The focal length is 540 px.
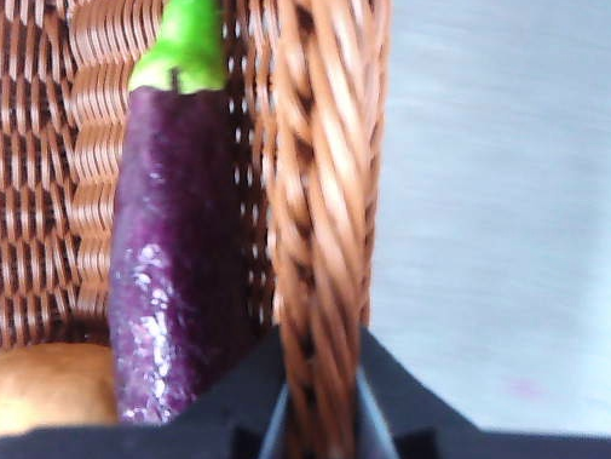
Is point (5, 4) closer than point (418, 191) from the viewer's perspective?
Yes

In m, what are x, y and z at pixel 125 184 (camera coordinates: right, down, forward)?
(-0.053, -0.013, 0.163)

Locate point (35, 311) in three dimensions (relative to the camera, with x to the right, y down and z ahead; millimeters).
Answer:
(-109, 33, 228)

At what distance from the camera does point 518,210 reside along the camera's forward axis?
289 mm

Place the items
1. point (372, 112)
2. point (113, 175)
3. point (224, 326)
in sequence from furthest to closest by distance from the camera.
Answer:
point (113, 175)
point (224, 326)
point (372, 112)

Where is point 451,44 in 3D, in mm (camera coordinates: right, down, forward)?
(85, -107, 311)

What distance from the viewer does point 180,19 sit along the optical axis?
0.17 m

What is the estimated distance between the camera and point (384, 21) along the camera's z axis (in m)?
0.09

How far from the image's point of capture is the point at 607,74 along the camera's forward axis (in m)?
0.28

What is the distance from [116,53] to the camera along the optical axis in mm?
210

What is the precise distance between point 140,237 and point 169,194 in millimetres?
15

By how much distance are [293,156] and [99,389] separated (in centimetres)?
12.1

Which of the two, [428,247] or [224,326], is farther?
[428,247]

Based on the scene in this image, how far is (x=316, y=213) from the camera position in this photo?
0.10 metres

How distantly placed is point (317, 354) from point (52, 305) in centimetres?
17.1

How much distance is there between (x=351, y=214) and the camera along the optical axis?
9.4 cm

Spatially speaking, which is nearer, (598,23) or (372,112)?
(372,112)

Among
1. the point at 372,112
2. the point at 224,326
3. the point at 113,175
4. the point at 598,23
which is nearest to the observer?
the point at 372,112

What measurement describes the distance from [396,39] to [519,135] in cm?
9.4

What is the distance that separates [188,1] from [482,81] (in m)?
0.19

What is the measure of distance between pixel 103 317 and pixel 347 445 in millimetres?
157

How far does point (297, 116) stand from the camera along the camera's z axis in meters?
0.09

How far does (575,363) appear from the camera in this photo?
272mm
